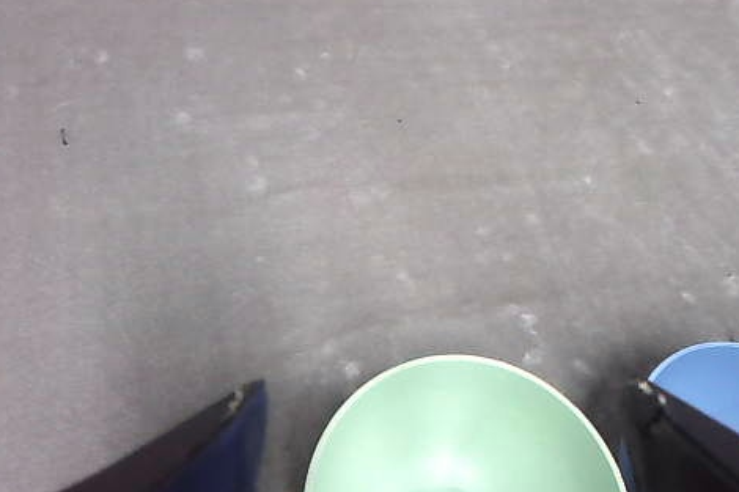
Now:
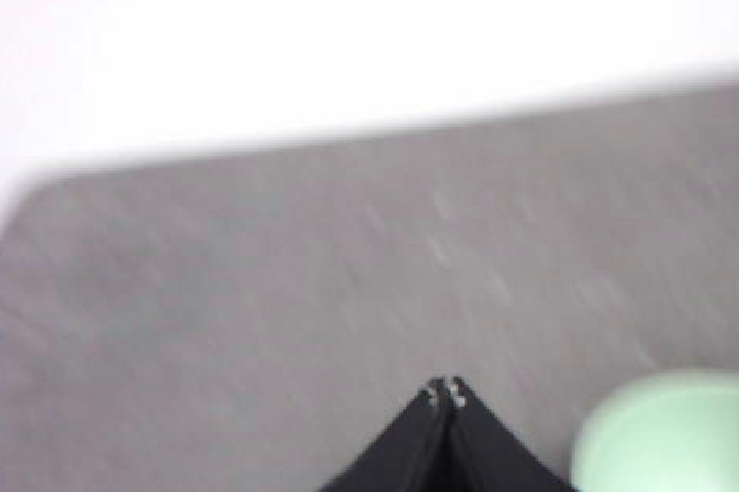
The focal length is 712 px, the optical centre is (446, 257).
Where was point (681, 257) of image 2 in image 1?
[460, 185]
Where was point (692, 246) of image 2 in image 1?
[472, 172]
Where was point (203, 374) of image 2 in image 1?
out of view
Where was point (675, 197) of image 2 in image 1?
[463, 107]
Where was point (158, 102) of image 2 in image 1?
out of view
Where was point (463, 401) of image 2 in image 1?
on the gripper
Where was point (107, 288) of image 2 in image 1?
out of view
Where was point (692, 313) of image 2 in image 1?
[461, 256]
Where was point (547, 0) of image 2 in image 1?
out of view
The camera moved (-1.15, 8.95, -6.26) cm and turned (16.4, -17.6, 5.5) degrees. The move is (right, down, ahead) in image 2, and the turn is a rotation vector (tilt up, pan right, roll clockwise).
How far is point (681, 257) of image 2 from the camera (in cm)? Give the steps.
Same point in image 1: (460, 185)
Lens distortion: small
With the camera's turn undone = (460, 185) rotated by (-16.4, 17.6, -5.5) degrees = (693, 381)
Shift in y = 381 - 257 = 124 px
Pixels from centre = 381 - 257 = 124 px
Depth = (focal length * move down - pixels from centre * move ahead) / shift = (712 * 8.95 - 124 * (-6.26)) / 124 = (6372.4 - (-776.24)) / 124 = 7148.64 / 124 = 57.7 cm
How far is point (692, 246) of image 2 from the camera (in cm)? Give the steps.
Same point in image 1: (472, 172)
Lens distortion: small
With the camera's turn undone = (472, 172) rotated by (-16.4, 17.6, -5.5) degrees = (704, 366)
Shift in y = 366 - 246 = 120 px
Pixels from centre = 366 - 257 = 109 px
Depth = (focal length * move down - pixels from centre * move ahead) / shift = (712 * 8.95 - 109 * (-6.26)) / 120 = (6372.4 - (-682.34)) / 120 = 7054.74 / 120 = 58.8 cm
